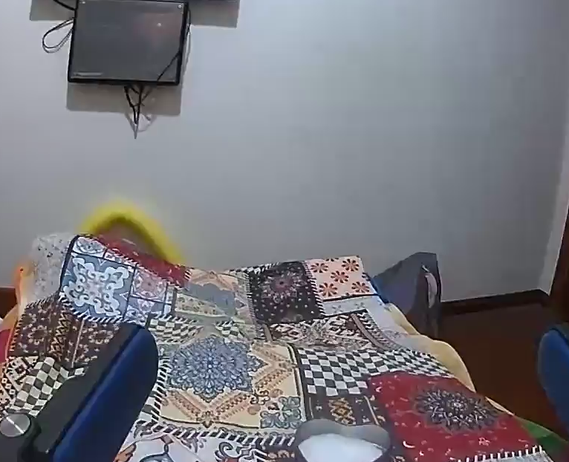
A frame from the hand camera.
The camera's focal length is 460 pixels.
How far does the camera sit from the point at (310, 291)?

Approximately 0.979 m

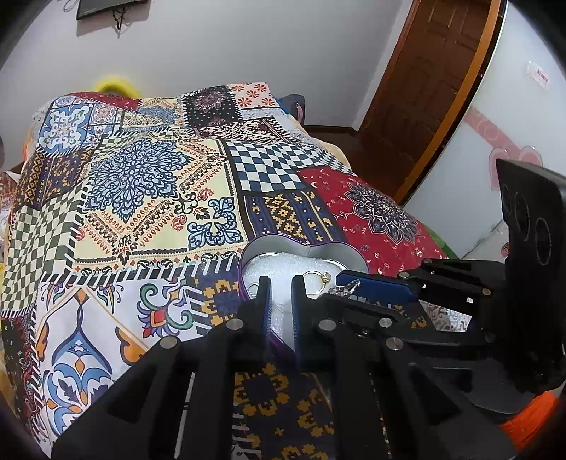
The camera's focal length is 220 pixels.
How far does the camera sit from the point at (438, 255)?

Approximately 0.243 m

